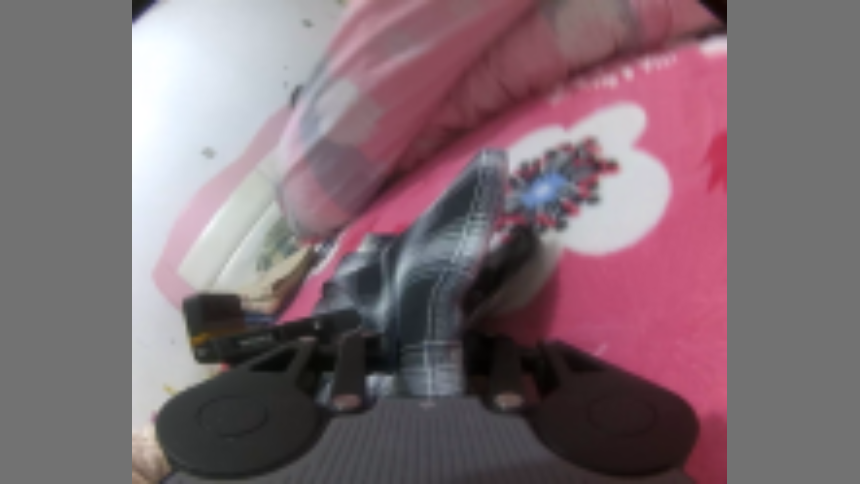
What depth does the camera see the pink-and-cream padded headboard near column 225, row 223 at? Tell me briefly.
Around 40.6 inches.
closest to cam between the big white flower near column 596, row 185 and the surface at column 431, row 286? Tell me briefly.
The surface at column 431, row 286 is closer.
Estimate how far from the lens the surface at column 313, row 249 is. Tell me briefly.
The depth is 28.1 inches.
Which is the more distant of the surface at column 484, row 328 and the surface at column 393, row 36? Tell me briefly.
The surface at column 393, row 36 is the more distant one.
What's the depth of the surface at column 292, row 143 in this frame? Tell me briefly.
Estimated at 20.3 inches.
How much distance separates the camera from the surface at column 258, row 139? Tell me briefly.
The depth is 45.4 inches.
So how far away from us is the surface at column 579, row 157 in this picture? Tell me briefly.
8.6 inches, roughly.
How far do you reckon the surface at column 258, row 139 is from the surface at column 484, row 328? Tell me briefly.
Roughly 56.9 inches.
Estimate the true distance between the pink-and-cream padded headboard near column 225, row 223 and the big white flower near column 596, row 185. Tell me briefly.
~52.7 inches
